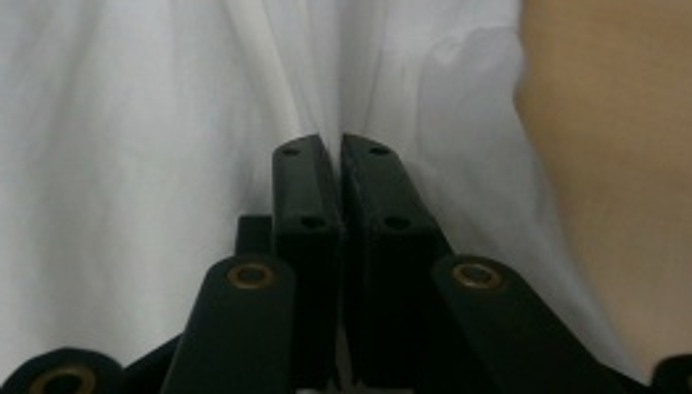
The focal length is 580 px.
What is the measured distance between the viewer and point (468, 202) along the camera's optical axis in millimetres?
111

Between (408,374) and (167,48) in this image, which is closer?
(408,374)

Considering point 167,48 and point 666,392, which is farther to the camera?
point 167,48

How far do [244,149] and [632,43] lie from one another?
0.094 meters

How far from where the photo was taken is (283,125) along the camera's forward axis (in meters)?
0.129

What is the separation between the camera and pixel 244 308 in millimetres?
67

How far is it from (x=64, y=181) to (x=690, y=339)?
0.143 m

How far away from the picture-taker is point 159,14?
15.3 centimetres

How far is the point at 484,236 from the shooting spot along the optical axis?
10.7 centimetres

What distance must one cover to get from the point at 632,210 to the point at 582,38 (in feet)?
0.133

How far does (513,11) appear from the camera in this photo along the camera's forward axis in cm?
13.4

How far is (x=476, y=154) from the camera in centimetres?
11.3

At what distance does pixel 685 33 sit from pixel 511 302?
102 millimetres

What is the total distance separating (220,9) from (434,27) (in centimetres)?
5.6

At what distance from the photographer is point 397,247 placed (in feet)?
0.260

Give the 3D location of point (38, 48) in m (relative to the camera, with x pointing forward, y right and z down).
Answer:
(0.156, -0.090, -0.043)

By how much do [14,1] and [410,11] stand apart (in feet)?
0.392

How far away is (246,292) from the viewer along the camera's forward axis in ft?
0.230

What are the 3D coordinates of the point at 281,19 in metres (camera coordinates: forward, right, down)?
(0.139, -0.016, -0.044)

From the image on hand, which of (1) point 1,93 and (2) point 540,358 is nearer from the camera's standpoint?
(2) point 540,358

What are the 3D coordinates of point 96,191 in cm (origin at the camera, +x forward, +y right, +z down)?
(13.7, -6.3, -0.1)
